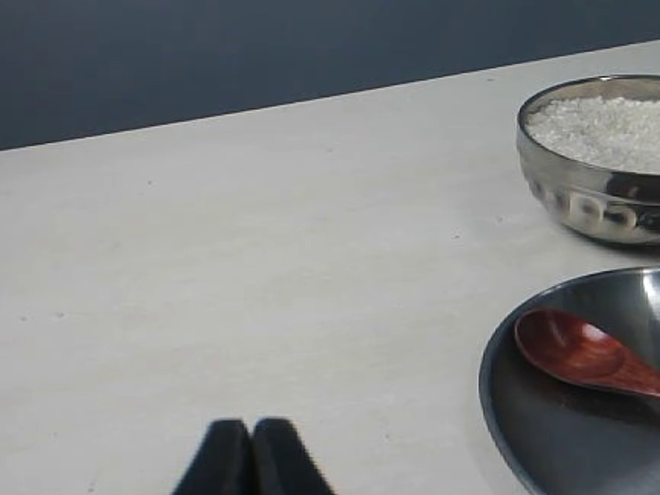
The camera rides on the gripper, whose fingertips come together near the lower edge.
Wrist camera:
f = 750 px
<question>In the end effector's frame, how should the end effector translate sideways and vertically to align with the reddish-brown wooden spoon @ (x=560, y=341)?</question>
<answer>The gripper should go 15.4 cm right and 8.7 cm down.</answer>
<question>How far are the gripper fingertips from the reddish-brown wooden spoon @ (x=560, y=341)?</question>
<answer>About 29.4 cm straight-line.</answer>
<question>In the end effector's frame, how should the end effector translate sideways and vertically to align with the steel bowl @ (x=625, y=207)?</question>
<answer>To line the gripper up with the steel bowl @ (x=625, y=207) in its own frame, it should move 20.3 cm right and 3.5 cm down.</answer>
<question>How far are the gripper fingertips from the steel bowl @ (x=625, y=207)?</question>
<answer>About 35.6 cm straight-line.</answer>
